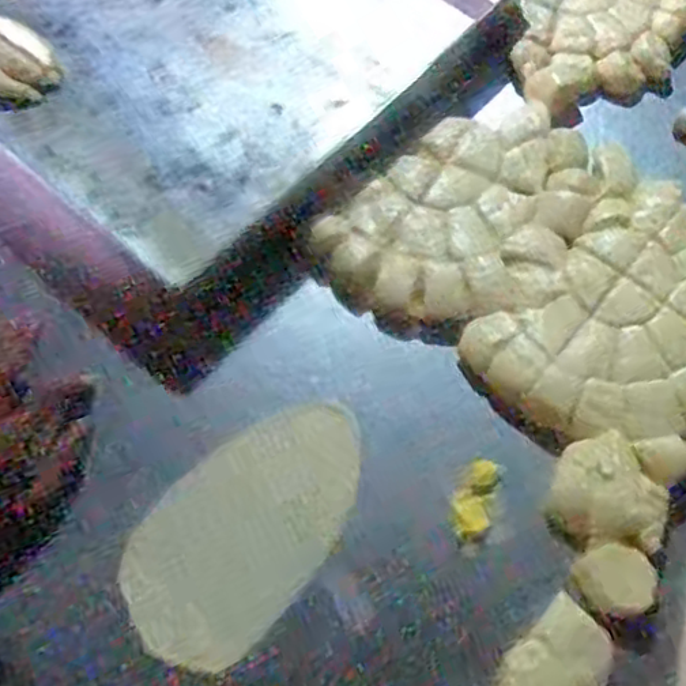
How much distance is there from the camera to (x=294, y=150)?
730 mm

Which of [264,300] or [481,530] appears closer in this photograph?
[481,530]

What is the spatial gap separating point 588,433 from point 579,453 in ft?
0.06

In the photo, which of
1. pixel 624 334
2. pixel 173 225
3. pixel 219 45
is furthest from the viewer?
pixel 219 45

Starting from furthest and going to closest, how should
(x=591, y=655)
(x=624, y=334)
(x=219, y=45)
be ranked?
(x=219, y=45)
(x=624, y=334)
(x=591, y=655)

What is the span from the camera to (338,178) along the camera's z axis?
67.5cm

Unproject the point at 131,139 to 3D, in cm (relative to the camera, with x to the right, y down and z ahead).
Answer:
(-18.7, -18.7, 75.0)

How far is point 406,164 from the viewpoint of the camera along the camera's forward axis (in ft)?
2.26

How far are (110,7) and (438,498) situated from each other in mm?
569

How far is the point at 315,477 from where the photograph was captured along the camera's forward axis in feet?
2.09

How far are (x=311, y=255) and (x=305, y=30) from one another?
270mm

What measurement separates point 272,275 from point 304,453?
14.1cm

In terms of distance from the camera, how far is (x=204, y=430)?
0.66 m

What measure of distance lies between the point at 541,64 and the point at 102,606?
1.846 ft

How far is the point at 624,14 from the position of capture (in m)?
0.73

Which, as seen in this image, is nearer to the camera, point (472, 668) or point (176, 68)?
point (472, 668)

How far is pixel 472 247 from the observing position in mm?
662

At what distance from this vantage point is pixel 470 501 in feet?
2.01

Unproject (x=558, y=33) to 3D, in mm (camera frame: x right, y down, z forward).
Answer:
(209, -303, 734)

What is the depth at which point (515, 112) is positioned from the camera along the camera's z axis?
709 millimetres

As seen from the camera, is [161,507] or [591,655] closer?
[591,655]

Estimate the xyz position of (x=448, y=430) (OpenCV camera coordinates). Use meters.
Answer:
(0.083, 0.064, 0.631)

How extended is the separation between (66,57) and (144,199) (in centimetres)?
19.2
